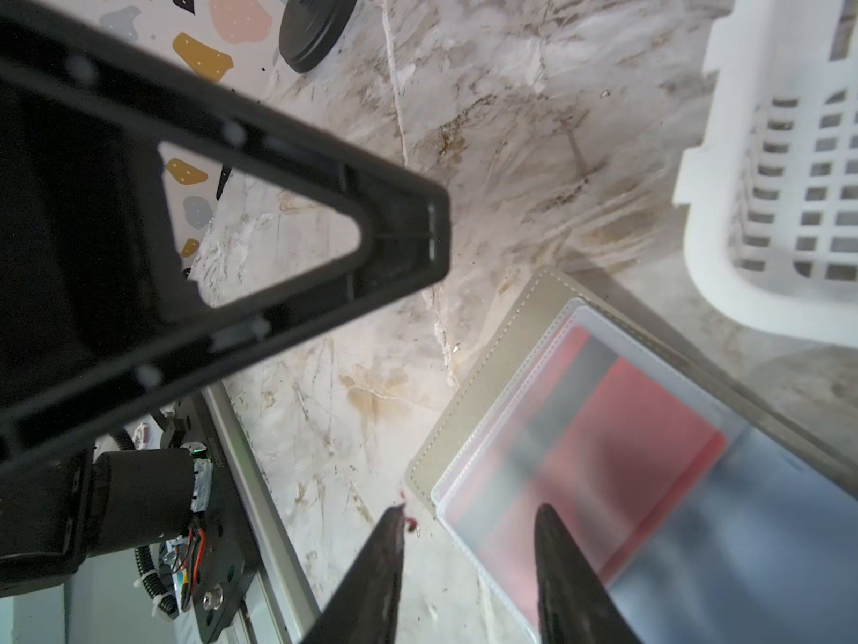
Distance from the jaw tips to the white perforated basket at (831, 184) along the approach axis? about 51 mm
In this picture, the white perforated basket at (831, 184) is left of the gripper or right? right
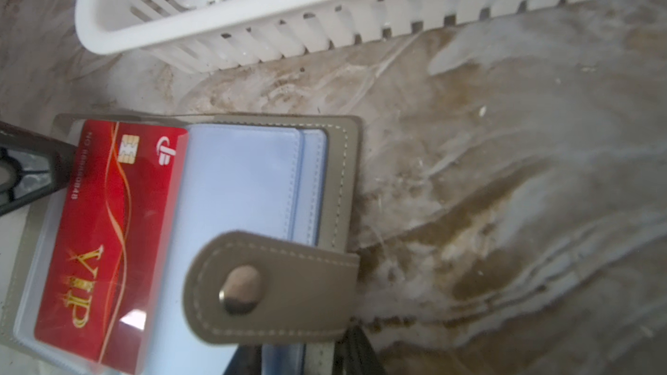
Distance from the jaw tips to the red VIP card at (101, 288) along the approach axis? about 27 mm
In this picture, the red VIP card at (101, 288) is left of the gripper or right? left
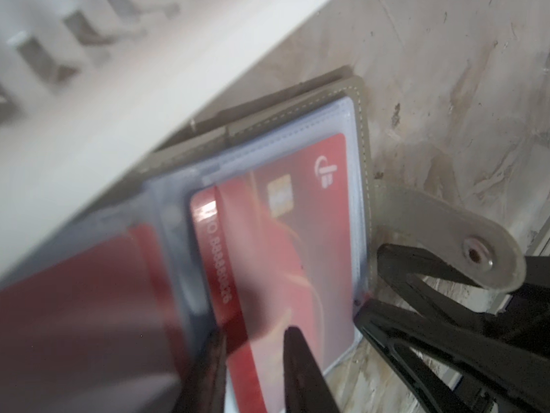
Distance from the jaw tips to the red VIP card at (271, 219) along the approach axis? about 17 mm
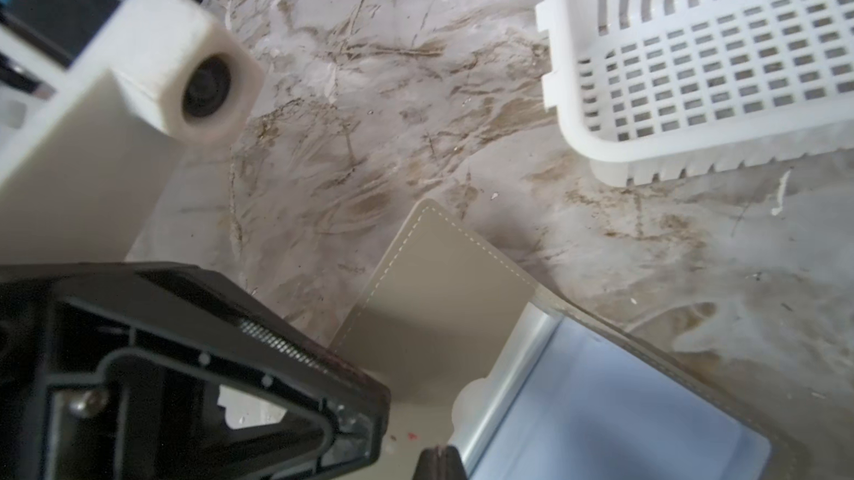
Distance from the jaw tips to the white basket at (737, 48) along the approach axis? about 114 mm
